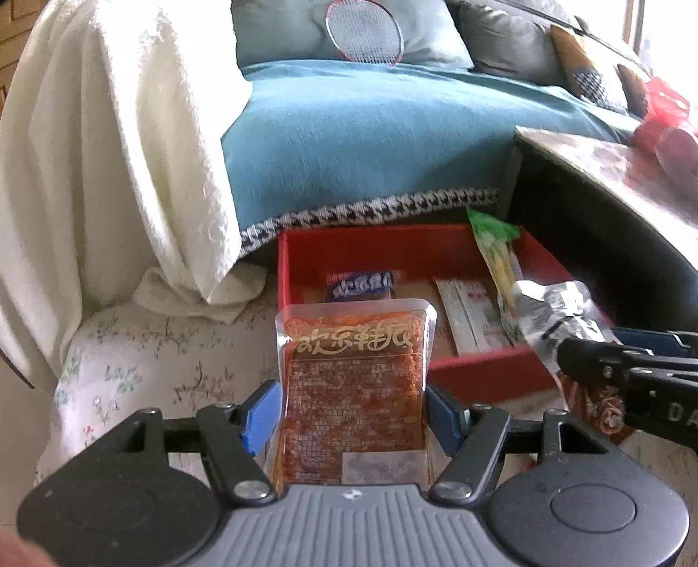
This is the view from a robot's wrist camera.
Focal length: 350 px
Hey, which is nearer the camera, the foil packet at pixel (551, 311) or the flat white sachet at pixel (471, 311)?
foil packet
How much distance separates the camera from the orange spicy-snack packet at pixel (356, 357) in meters? Just the number.
0.153
Could you tell me how far apart the mottled tabletop at pixel (625, 171) and the teal sofa cover at pixel (371, 136) really are in meters? Just the number.
0.349
